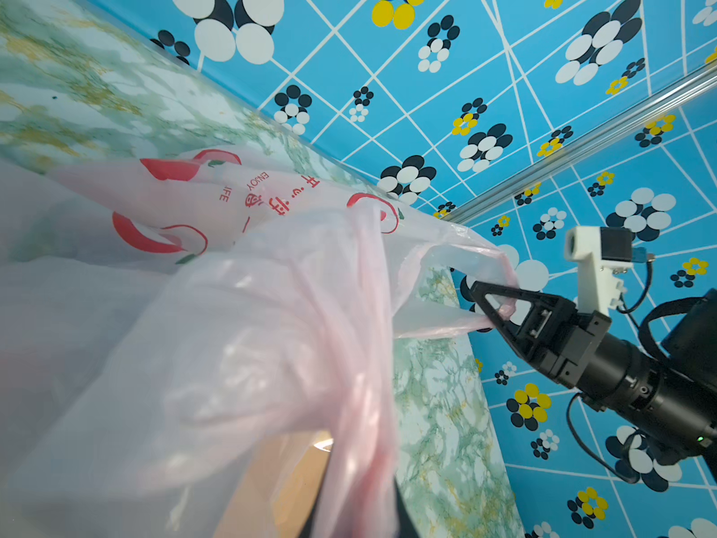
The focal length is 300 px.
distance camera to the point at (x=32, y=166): 25 cm
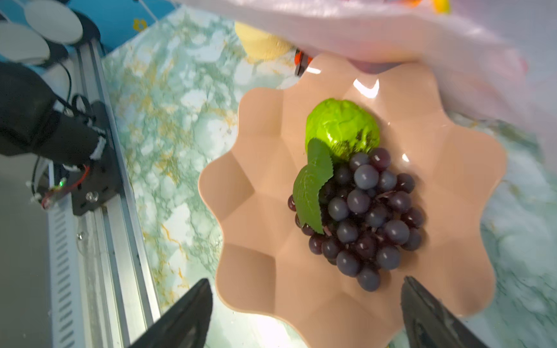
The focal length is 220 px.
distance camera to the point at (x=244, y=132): 24 cm
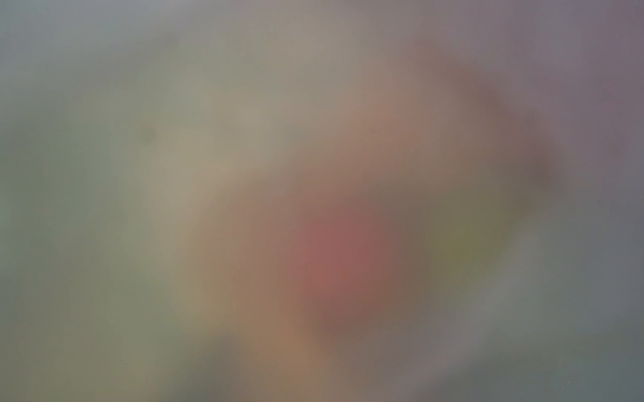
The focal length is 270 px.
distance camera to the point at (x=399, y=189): 14 cm
